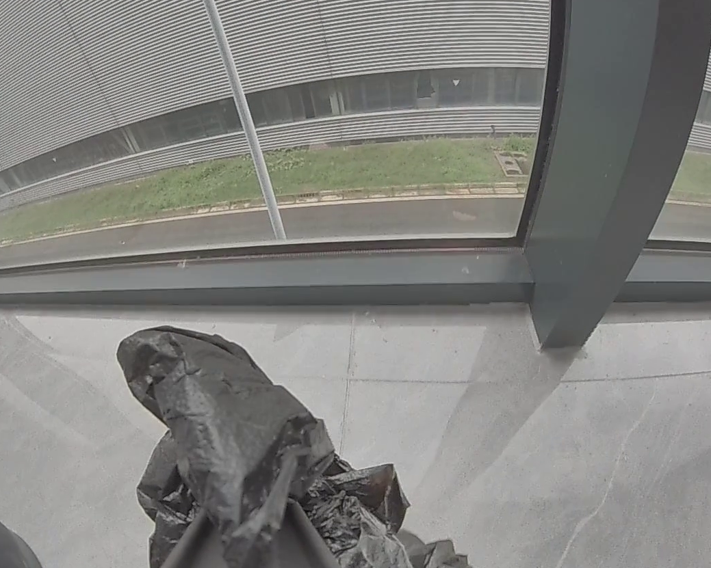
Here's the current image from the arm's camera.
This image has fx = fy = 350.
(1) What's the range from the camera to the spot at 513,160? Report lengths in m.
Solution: About 0.463m
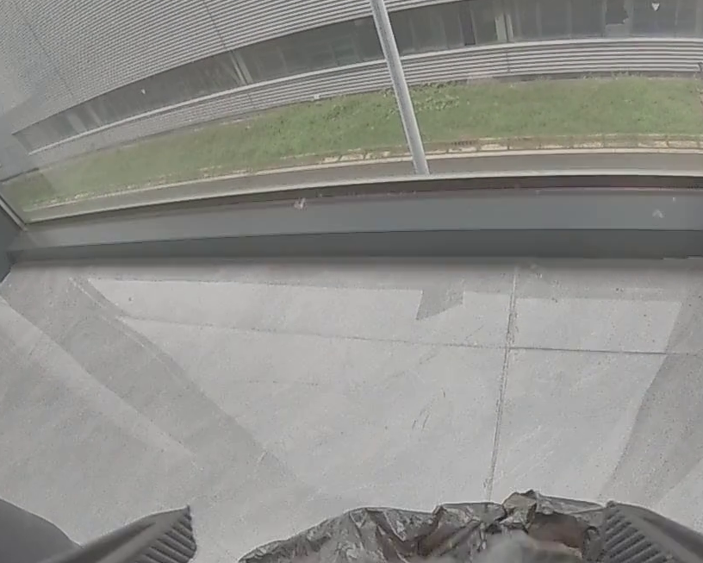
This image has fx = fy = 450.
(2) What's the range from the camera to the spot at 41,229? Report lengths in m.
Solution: About 0.951m
